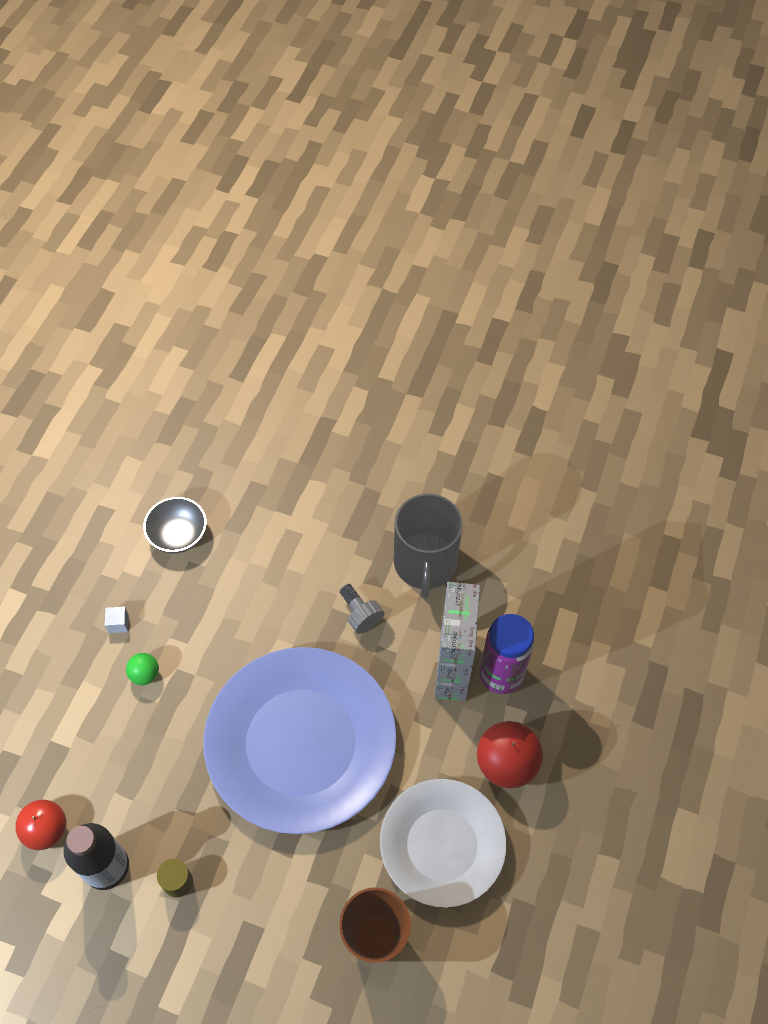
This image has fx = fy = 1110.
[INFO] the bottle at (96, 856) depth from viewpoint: 1.3 m
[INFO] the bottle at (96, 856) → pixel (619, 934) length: 0.6 m
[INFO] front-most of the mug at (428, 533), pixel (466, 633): Pixel (466, 633)
